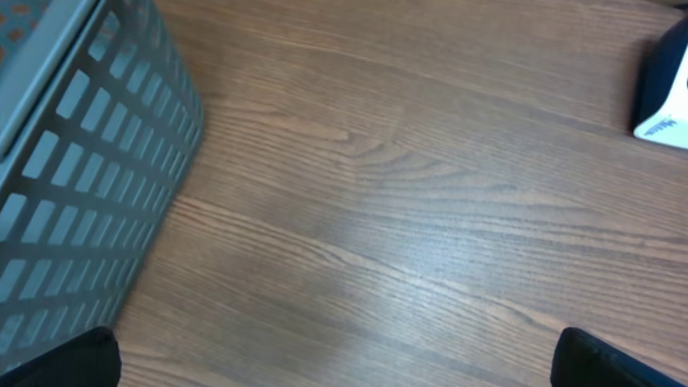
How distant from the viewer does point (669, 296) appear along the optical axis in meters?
0.424

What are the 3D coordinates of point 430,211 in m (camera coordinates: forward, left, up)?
(0.441, -0.092, -0.019)

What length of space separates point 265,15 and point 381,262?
314 millimetres

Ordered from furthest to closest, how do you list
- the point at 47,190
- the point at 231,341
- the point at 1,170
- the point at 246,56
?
the point at 246,56
the point at 231,341
the point at 47,190
the point at 1,170

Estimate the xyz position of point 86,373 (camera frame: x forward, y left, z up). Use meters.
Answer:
(0.080, 0.052, -0.037)

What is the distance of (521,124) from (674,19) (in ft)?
0.719

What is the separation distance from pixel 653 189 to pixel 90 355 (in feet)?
1.727

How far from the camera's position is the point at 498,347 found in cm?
41.5

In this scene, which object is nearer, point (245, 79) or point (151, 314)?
point (151, 314)

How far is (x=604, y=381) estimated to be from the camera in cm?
7.3

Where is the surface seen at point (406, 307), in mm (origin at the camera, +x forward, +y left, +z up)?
(422, -64, -117)

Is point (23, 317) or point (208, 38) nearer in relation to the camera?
point (23, 317)

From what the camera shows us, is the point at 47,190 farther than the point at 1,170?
Yes

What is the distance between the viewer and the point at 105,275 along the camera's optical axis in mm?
340

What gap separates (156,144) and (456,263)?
308 mm

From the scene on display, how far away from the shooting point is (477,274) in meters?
0.428

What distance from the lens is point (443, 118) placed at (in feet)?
1.513

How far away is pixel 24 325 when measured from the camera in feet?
0.821

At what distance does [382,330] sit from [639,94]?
0.381m

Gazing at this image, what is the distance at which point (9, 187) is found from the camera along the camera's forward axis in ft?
0.612

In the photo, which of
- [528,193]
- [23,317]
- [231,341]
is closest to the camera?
[23,317]

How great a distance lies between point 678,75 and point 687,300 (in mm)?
222

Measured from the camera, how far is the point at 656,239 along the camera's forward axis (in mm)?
435
